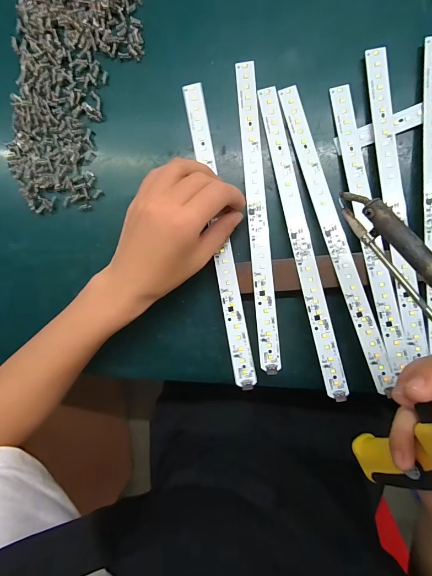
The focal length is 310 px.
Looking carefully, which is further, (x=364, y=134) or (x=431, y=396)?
(x=364, y=134)

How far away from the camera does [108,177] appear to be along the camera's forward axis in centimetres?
30.8

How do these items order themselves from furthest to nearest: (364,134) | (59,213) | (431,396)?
(59,213) > (364,134) > (431,396)

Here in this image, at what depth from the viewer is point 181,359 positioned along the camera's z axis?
0.307m

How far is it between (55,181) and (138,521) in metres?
0.304

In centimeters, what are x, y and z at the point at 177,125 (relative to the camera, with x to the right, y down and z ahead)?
(-3.8, -15.7, 29.9)

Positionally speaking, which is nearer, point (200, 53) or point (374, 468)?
point (374, 468)

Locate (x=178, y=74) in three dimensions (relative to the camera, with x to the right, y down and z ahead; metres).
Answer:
(-0.036, -0.205, 0.296)

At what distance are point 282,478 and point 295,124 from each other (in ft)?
1.130

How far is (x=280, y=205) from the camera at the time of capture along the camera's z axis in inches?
11.14

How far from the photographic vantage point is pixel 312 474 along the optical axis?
31.9 cm

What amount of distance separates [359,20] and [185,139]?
18.7 centimetres

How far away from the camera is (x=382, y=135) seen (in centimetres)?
27.2

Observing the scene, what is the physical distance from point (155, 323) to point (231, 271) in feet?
0.306

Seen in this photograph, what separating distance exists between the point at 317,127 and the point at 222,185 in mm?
127

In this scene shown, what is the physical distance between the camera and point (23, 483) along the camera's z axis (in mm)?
234

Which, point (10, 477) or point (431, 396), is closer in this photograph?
point (431, 396)

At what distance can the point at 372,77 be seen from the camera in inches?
10.77

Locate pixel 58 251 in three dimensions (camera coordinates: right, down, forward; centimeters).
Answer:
(-16.4, -3.8, 32.1)

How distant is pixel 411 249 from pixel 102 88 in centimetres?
31.1

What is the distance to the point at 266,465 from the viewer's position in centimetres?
32.9

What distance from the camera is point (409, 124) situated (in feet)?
0.899

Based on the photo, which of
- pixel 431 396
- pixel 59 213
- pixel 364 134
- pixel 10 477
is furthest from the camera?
pixel 59 213
